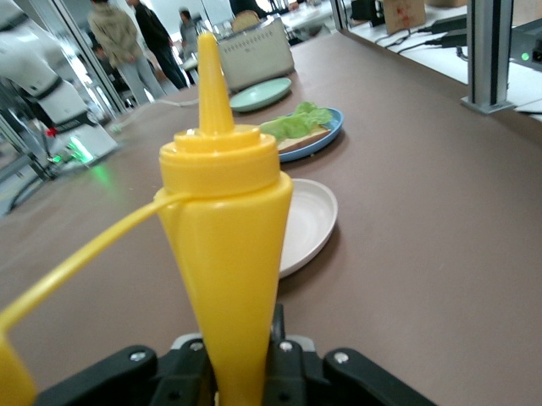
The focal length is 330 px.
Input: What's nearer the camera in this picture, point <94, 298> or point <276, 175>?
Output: point <276, 175>
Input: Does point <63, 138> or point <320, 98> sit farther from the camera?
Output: point <63, 138>
